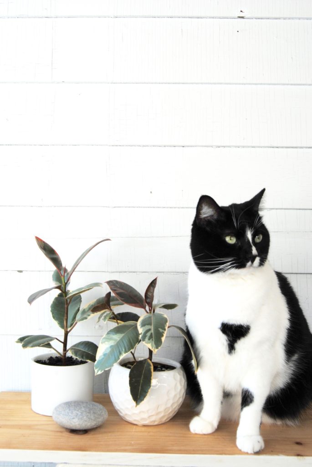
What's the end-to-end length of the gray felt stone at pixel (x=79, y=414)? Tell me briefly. 79mm end to end.
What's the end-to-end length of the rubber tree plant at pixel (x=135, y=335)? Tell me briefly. 188mm end to end.
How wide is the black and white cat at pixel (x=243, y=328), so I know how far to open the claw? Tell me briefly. Best guess: 174mm.
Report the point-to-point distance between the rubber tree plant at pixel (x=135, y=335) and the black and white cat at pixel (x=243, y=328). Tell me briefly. I get 159mm.
